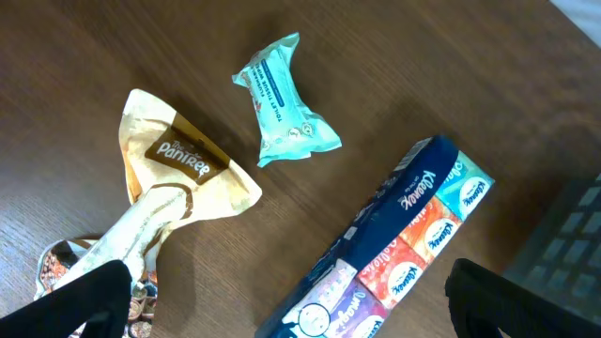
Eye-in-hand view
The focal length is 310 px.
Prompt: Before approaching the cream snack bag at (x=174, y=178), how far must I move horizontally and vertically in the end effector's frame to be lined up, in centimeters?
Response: left 11.0 centimeters / down 5.2 centimeters

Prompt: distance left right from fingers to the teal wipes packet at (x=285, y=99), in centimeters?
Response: left 1.4 centimeters

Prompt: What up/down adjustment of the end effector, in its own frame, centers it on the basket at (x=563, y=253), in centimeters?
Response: down 15.5 centimeters

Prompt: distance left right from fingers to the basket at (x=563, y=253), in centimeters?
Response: right 28.8 centimeters

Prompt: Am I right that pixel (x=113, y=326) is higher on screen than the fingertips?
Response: no

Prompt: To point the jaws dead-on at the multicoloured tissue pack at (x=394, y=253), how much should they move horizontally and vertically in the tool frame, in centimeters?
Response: right 8.5 centimeters / down 11.7 centimeters

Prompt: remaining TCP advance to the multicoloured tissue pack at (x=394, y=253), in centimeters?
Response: 14.2 centimeters

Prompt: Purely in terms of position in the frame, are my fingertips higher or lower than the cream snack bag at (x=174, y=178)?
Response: lower

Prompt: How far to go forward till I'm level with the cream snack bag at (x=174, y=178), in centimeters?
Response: 16.4 centimeters

